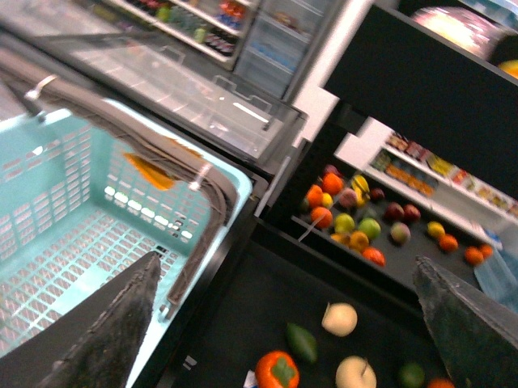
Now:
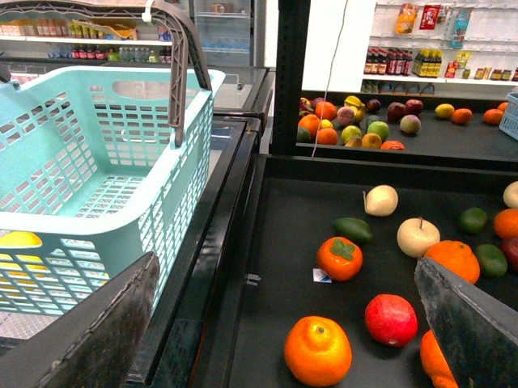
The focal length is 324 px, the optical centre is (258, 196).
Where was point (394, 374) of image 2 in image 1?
out of view
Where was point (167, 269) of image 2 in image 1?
hidden
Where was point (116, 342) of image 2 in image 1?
on the gripper
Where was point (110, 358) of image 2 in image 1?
on the gripper
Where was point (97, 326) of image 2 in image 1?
on the gripper
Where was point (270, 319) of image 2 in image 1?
out of view
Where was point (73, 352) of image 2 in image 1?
on the gripper
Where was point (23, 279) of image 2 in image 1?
out of view
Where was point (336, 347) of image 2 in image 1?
out of view
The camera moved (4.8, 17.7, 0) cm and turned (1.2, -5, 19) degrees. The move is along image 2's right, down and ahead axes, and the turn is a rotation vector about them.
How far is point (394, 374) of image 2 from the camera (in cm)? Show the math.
Match in image 1: out of view, so can't triangulate
Depth by eye ≈ 47.2 cm
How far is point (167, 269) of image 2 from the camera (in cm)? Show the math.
Match in image 1: hidden, so can't triangulate
Depth by eye ≈ 40.5 cm
